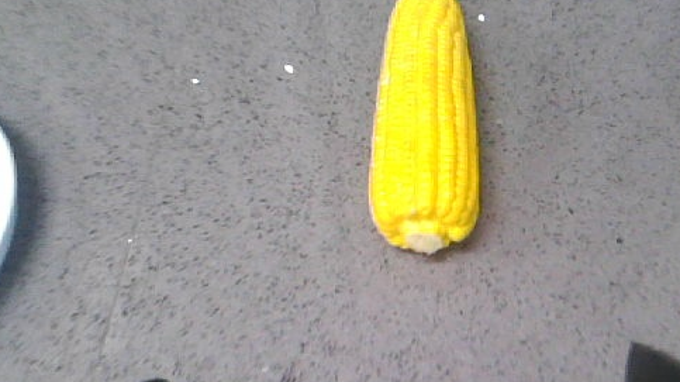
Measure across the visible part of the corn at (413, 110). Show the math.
Actual size ≈ 4.8 cm
Edge pixels: (376, 110), (475, 110)
Apparent size = 475 − 376 = 99 px
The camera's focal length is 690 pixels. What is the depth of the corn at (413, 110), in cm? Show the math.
Depth = focal length × actual size ÷ apparent size = 690 × 4.8 ÷ 99 = 33.5 cm
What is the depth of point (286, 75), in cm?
39.5
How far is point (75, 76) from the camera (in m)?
0.394
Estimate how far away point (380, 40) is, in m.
0.409
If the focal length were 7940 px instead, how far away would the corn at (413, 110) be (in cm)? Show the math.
Depth = focal length × actual size ÷ apparent size = 7940 × 4.8 ÷ 99 = 385.0 cm
